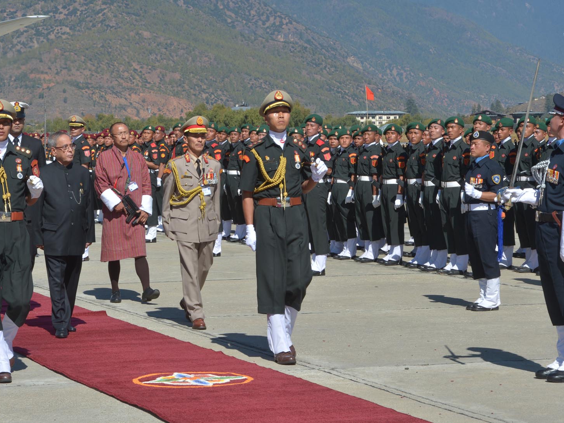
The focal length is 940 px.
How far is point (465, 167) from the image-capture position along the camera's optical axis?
42.7 feet

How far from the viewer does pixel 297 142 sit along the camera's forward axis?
846cm

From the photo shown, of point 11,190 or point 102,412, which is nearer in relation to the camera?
point 102,412

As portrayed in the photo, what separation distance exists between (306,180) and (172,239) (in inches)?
83.8

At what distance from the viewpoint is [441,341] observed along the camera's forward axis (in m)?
8.71

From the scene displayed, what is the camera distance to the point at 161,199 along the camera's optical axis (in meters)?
19.9

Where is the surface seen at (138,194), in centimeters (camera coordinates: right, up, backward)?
(-171, 20, -1118)

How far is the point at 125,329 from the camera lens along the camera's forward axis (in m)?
9.37

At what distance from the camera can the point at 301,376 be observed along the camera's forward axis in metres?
7.36

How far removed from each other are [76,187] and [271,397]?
4046 mm

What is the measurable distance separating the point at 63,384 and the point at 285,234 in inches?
88.9

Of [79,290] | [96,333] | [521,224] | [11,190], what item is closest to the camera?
[11,190]

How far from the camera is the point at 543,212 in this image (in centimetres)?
739

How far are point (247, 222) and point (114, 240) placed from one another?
3.20 meters

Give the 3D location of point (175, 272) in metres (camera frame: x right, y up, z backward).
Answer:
(-1.61, -0.93, -14.20)

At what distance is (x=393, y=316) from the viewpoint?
1016 centimetres

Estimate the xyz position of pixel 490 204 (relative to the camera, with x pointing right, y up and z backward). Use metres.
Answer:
(2.40, 0.08, -10.86)

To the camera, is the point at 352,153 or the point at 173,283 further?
the point at 352,153

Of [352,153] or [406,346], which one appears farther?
[352,153]

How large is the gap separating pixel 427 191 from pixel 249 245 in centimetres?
633

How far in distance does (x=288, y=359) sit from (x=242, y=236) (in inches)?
466

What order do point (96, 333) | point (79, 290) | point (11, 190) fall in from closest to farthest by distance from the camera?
point (11, 190)
point (96, 333)
point (79, 290)

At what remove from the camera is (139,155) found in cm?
1134
